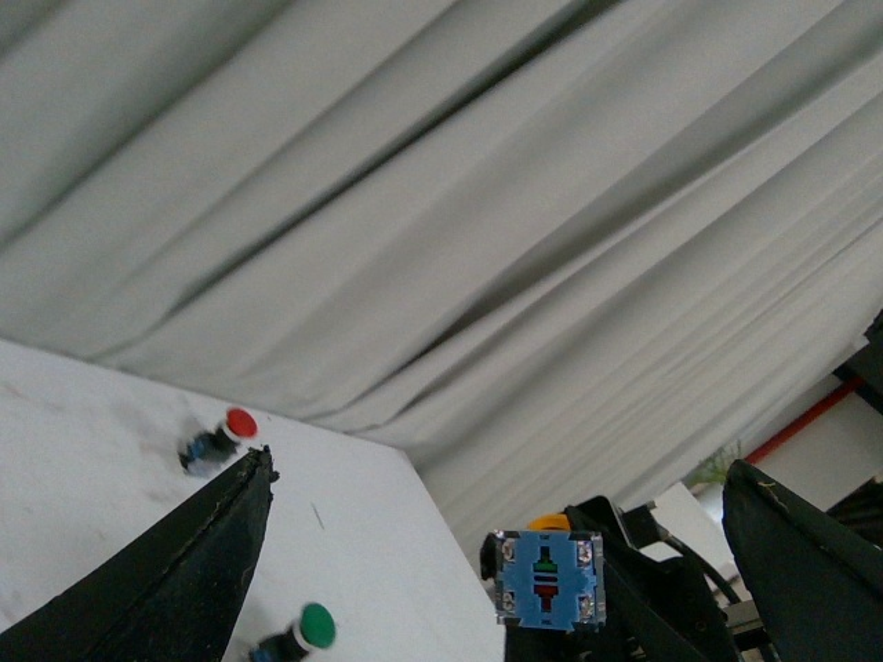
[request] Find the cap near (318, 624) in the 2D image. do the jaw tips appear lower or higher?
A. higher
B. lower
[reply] A
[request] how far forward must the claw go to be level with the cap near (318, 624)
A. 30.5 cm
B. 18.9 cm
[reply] B
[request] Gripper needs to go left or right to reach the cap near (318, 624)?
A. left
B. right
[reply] A
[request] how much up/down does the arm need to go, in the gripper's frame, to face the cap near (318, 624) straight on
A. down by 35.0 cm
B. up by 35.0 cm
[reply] A
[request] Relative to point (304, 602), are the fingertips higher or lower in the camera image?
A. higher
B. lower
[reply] A
